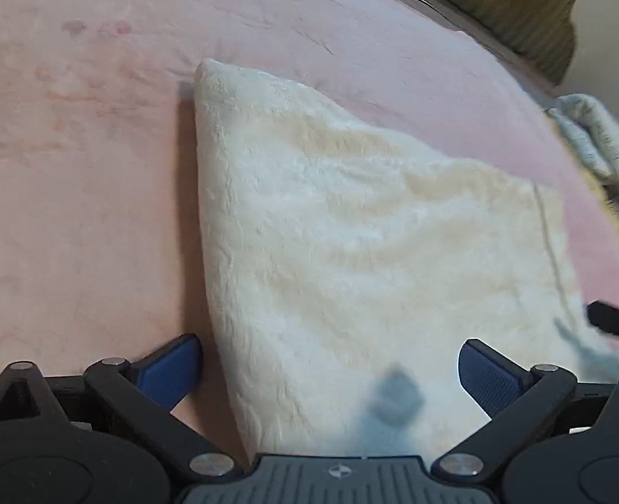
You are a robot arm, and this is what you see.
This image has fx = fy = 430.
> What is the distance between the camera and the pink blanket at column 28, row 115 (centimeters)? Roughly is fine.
16 cm
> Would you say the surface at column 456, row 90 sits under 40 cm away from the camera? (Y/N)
N
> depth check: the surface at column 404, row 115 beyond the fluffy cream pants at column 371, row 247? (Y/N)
Y
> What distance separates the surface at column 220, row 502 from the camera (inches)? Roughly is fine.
2 in
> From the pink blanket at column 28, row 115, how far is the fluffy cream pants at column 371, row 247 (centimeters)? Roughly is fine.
17 cm
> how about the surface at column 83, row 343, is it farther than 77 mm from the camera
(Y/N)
Y
